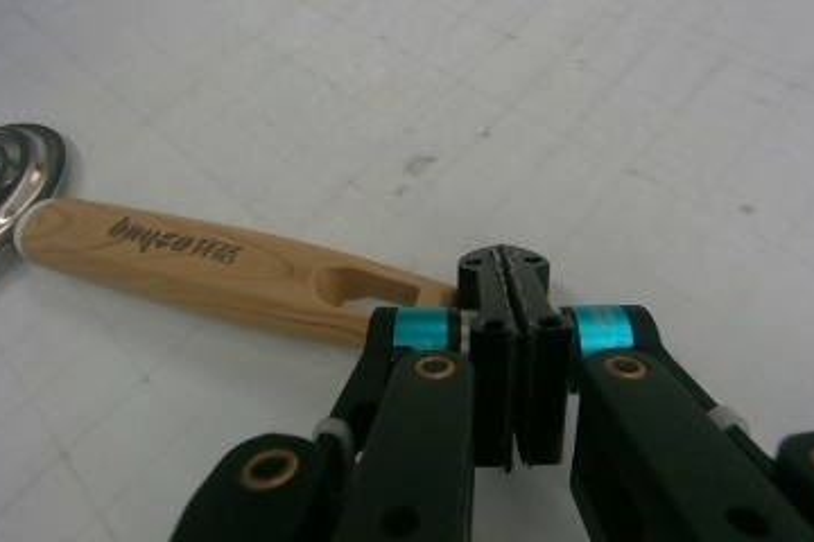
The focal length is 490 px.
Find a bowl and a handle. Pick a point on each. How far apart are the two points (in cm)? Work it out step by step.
Bowl: pixel (3, 179), depth ≈ 15.3 cm
Handle: pixel (195, 265), depth ≈ 11.8 cm
Offset in the image plane ≈ 8.3 cm
Depth offset = 15.3 - 11.8 = 3.5 cm
Distance = √(offset in the image plane² + depth offset²) = √(8.3² + 3.5²) = 9.0 cm
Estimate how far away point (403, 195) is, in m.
0.133
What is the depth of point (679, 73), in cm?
13.8
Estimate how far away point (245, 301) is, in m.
0.114
